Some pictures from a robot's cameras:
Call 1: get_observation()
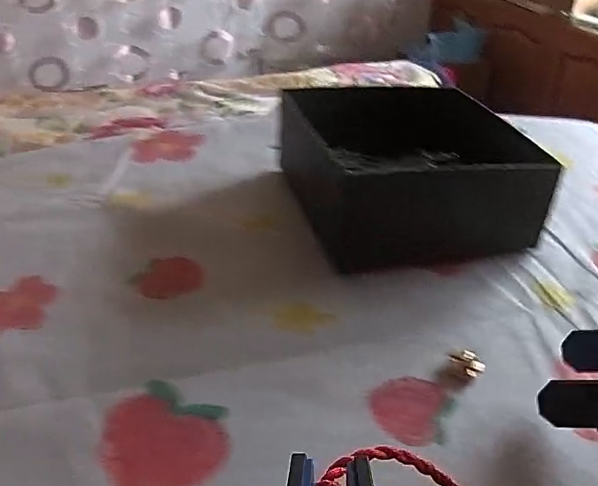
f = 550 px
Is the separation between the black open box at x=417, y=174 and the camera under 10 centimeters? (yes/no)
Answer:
no
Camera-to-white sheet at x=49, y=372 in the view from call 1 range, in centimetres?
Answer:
The white sheet at x=49, y=372 in the view from call 1 sits about 20.8 centimeters away.
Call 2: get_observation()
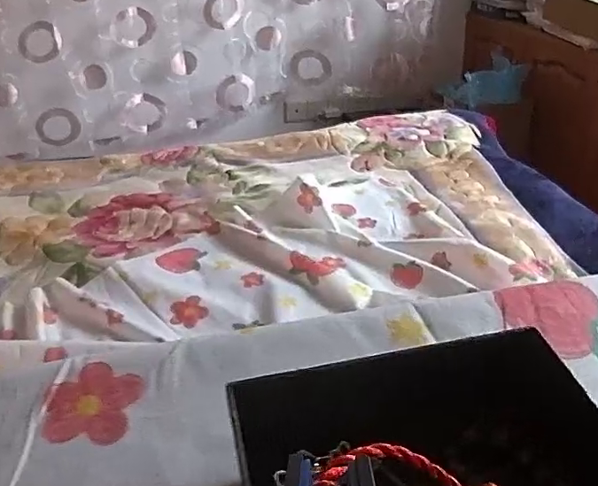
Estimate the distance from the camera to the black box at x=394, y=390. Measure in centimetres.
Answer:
20.1 centimeters from the camera.
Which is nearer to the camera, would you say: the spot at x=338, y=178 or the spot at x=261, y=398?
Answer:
Pretty sure it's the spot at x=261, y=398.
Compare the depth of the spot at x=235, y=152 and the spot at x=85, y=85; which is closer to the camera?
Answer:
It looks like the spot at x=235, y=152 is nearer.
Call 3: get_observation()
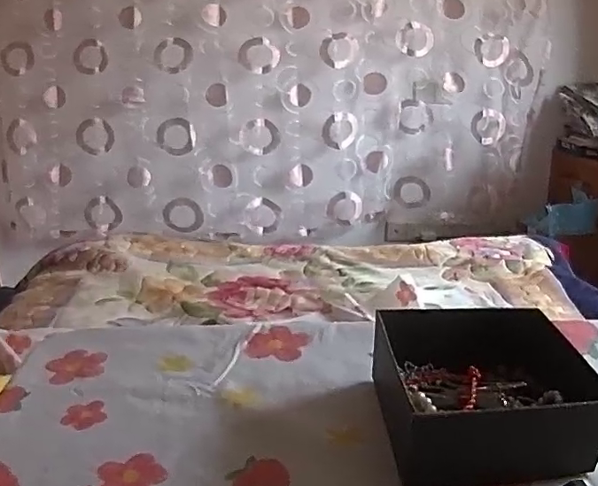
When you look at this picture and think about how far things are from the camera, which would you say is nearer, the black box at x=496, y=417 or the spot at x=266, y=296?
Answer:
The black box at x=496, y=417 sits closer.
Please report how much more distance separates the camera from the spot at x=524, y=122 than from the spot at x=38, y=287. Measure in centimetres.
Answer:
Around 96.6 centimeters, I think.
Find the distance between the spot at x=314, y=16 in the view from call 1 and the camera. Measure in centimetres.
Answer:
The camera is 205.6 centimeters from the spot at x=314, y=16 in the view from call 1.
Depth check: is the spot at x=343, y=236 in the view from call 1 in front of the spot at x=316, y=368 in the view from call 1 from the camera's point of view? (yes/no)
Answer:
no
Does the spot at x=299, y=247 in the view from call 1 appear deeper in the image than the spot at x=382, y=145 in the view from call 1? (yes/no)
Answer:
no
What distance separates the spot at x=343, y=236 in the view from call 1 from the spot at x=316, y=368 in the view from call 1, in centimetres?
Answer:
The distance is about 6.7 centimeters.
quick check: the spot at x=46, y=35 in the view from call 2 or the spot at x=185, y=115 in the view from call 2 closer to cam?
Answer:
The spot at x=46, y=35 in the view from call 2 sits closer.
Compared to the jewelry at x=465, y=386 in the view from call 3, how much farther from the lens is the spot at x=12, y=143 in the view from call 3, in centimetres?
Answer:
I'd say 163.0 centimeters.
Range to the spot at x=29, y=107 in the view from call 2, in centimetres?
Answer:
About 170.8 centimeters.
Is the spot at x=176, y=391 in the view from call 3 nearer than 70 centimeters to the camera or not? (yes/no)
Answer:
yes
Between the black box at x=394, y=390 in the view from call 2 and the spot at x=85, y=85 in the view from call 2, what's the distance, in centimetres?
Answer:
It comes to 183.1 centimeters.
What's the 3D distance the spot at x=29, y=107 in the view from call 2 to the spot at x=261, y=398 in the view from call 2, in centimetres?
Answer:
My estimate is 186.4 centimeters.
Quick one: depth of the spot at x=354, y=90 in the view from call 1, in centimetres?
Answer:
I'd say 34.4 centimeters.
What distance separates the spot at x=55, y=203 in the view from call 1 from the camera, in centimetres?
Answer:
32.6 centimeters.
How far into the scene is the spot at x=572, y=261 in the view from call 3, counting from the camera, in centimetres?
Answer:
Somewhere near 182.6 centimeters.
